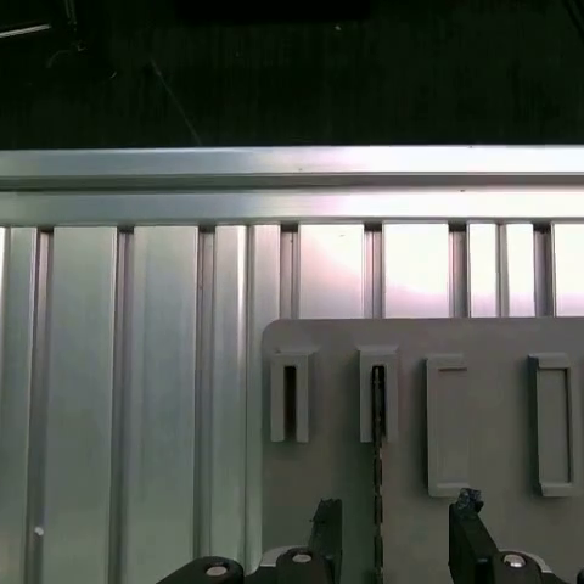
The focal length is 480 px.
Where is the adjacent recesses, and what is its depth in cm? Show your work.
Pixel: (447, 427)
Edge pixels: (447, 354), (447, 497)
Size in pixels = 497 - 354 = 143 px
Actual size ~ 6.0 cm
Distance = focal length * actual size / size in pixels = 480 * 6.0 / 143 = 20.1 cm
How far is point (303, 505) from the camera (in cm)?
21.5
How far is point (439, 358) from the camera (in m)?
0.209
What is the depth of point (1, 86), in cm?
103.1
